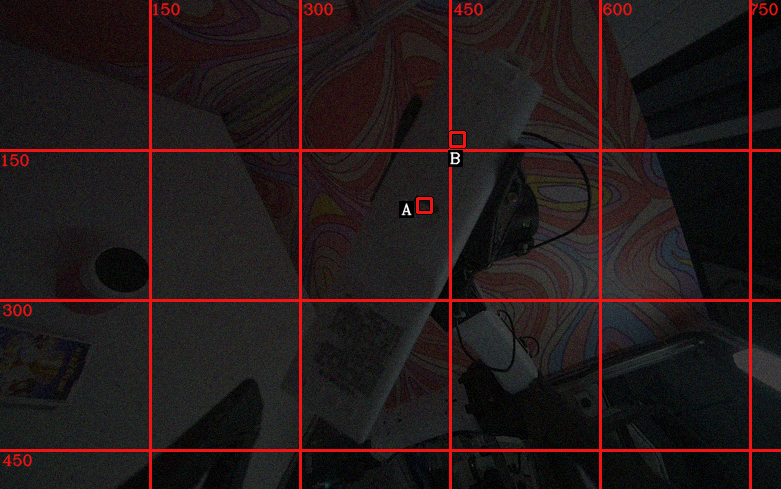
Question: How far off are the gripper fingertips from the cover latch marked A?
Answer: 7.6 cm

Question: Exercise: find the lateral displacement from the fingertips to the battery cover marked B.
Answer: right by 3.1 cm

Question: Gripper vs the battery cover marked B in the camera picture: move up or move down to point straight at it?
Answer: up

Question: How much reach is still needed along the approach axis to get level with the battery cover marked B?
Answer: 7.0 cm

